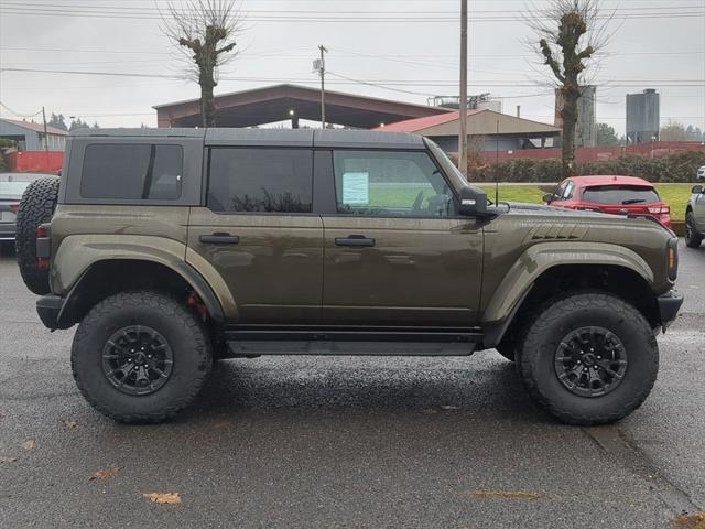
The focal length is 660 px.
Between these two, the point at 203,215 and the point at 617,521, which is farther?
the point at 203,215

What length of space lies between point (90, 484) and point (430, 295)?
2.31 m

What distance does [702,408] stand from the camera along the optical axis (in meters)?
4.70

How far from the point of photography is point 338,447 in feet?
13.4

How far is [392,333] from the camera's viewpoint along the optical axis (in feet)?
14.6

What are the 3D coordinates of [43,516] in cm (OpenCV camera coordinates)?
(-153, 124, 327)

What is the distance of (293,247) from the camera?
4309 mm

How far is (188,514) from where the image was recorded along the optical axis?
10.8 feet

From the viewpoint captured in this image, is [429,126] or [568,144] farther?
[429,126]

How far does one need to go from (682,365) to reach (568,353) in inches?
79.7

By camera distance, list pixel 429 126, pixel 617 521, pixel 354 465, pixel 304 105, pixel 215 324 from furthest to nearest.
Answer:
pixel 304 105, pixel 429 126, pixel 215 324, pixel 354 465, pixel 617 521

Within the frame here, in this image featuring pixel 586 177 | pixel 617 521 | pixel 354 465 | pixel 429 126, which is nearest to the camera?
pixel 617 521

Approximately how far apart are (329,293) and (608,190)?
8065mm

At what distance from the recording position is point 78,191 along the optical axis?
437 cm

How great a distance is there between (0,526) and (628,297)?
160 inches

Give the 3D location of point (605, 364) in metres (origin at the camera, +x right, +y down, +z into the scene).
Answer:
(1.68, 0.66, 4.39)

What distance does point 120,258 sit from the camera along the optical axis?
14.0ft

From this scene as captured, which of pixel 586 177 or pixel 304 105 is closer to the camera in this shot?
pixel 586 177

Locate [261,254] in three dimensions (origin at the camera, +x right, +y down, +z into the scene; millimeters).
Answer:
(-591, -68, 4305)

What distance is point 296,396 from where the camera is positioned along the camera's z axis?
5070mm

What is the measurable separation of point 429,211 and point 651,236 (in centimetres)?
149

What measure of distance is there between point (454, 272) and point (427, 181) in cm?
65

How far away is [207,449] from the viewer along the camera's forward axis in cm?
407
